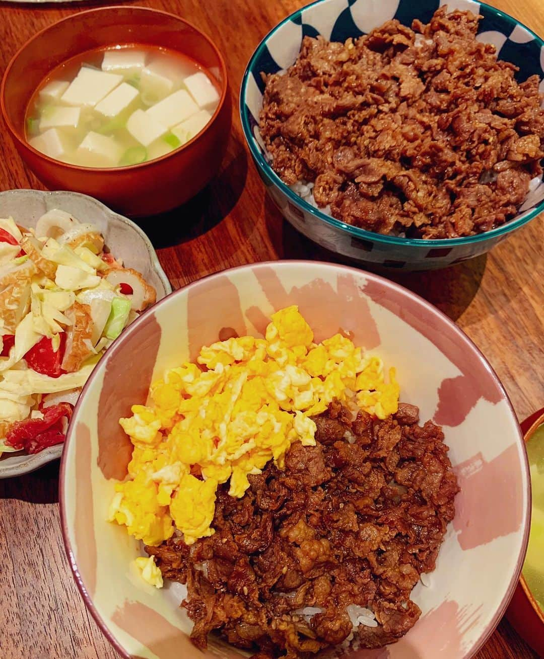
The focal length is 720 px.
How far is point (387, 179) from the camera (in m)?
0.297
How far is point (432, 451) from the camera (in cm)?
27.4
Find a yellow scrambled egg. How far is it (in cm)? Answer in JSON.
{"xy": [235, 420], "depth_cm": 26.4}
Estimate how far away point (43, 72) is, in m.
0.350
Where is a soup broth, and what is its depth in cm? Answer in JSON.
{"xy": [120, 106], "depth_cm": 35.4}
